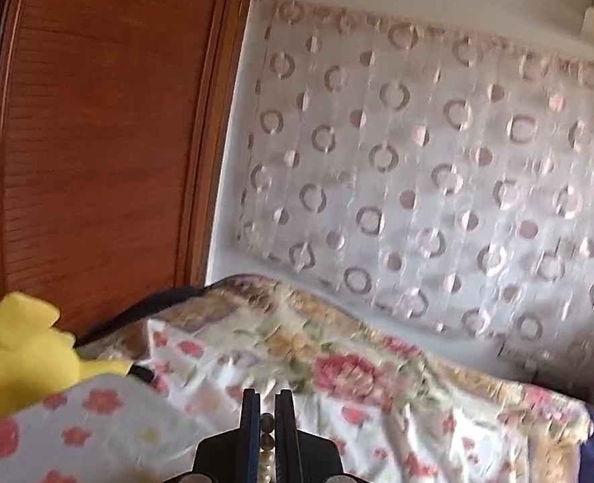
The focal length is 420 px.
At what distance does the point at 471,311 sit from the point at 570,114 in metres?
1.104

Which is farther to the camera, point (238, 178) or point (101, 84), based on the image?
point (238, 178)

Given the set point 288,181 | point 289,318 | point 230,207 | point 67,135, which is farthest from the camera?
point 230,207

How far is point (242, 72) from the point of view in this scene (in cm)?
224.3

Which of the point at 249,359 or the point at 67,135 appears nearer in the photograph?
the point at 67,135

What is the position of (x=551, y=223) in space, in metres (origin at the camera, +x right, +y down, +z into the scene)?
(1.206, -0.125, 1.705)

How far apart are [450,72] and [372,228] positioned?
2.929 ft

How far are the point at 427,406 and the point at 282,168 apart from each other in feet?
5.045

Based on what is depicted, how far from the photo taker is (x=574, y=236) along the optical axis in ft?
5.429

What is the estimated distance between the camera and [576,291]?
1.668 meters

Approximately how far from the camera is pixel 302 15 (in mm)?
2049

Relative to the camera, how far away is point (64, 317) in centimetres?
97.4

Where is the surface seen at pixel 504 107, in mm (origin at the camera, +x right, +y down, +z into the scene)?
(978, -658, 1720)

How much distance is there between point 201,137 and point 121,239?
0.432m

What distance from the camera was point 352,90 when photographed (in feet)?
6.626

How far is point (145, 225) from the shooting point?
3.964ft

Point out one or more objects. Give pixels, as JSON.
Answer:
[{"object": "pearl necklace", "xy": [263, 469]}]

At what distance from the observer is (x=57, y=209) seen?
35.00 inches
